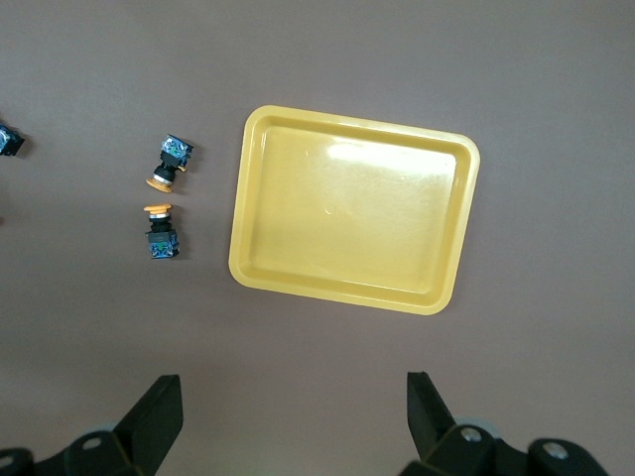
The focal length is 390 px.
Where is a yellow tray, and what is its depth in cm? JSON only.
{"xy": [352, 297], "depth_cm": 56.9}
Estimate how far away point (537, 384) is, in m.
0.597
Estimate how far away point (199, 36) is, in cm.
55.2
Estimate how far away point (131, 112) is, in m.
0.573
